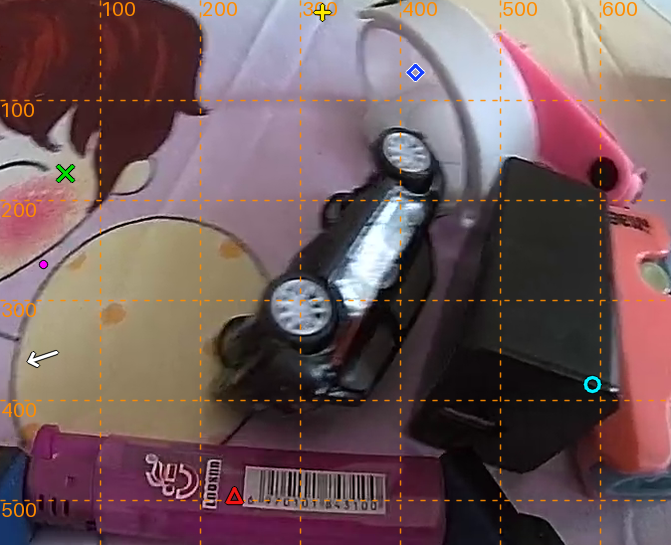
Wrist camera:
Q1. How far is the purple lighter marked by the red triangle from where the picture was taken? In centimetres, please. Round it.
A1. The purple lighter marked by the red triangle has a depth from the camera of 10 centimeters.

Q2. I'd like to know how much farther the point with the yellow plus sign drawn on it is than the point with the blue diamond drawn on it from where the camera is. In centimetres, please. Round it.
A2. Measured from the camera, the point with the yellow plus sign drawn on it sits behind the point with the blue diamond drawn on it by 5 centimeters.

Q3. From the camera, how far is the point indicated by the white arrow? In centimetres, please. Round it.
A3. The camera sees the point indicated by the white arrow at a depth of 12 centimeters.

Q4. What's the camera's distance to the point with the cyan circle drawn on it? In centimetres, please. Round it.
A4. The distance from the camera to the point with the cyan circle drawn on it comes out to 9 centimeters.

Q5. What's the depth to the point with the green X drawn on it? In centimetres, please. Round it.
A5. Along the camera's viewing axis, the point with the green X drawn on it is 15 centimeters out.

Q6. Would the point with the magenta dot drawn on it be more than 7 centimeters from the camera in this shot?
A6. Yes.

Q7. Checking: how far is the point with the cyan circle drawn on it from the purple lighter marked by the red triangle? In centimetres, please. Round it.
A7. As the crow flies, the point with the cyan circle drawn on it to the purple lighter marked by the red triangle is 6 centimeters.

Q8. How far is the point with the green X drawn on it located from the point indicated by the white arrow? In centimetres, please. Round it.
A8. Between the point with the green X drawn on it and the point indicated by the white arrow, the distance is 5 centimeters.

